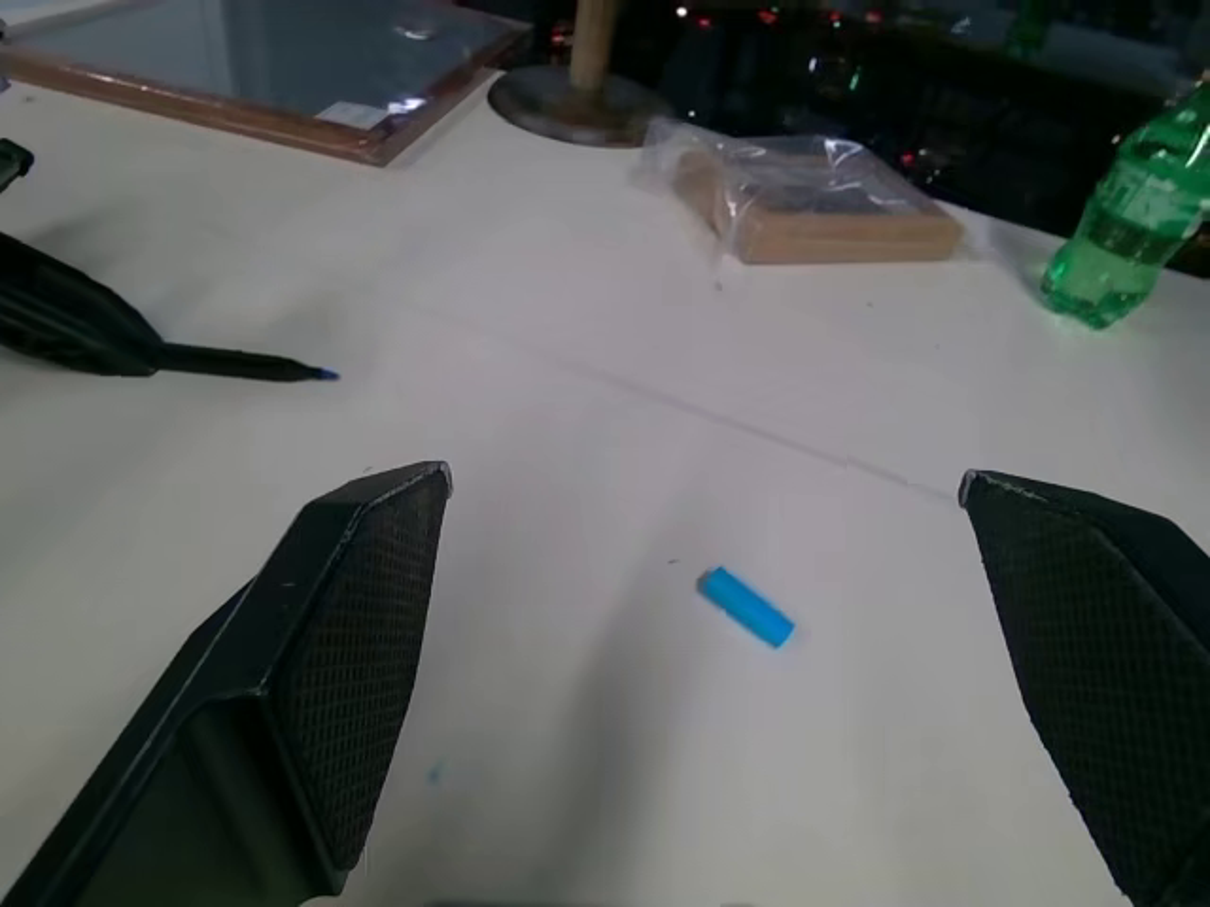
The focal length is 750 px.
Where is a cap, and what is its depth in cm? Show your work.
Position in the image: (745, 609)
Opposite edges: (704, 573), (789, 640)
Size in pixels = √((789 - 704)² + (640 - 573)²) = 108 px
Actual size ≈ 3.5 cm
Depth = focal length × actual size / size in pixels = 750 × 3.5 / 108 = 24.3 cm
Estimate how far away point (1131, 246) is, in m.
0.451
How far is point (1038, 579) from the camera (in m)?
0.085
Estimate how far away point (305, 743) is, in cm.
6.2
